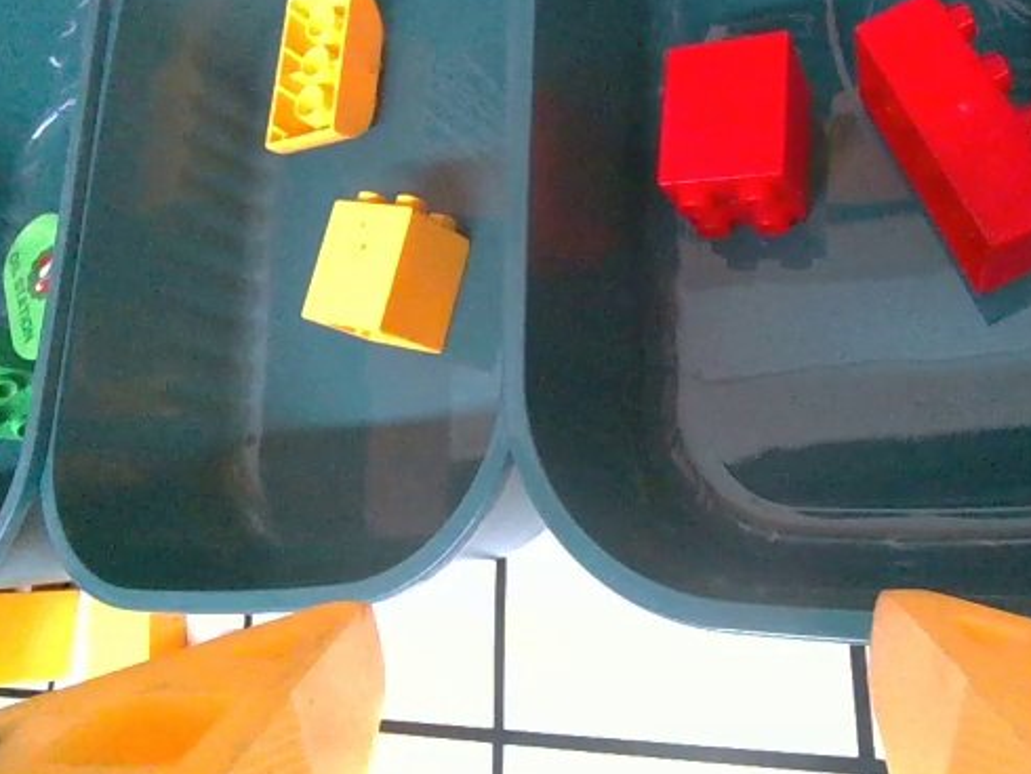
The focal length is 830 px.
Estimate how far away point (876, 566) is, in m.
0.189
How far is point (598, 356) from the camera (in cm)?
19.9
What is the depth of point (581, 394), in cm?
18.8
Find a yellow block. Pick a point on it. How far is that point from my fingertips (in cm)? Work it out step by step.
Where the fingertips would meet: at (621, 641), depth ≈ 9.3 cm
Yellow block: at (325, 93), depth ≈ 29.1 cm
Ahead = object depth - fingertip depth = 29.1 - 9.3 = 19.8 cm
Right of the fingertips ≈ -10.0 cm
Down from the fingertips ≈ -11.9 cm
Total distance = √(ahead² + right² + down²) = √(19.8² + (-10.0)² + (-11.9)²) = 25.2 cm
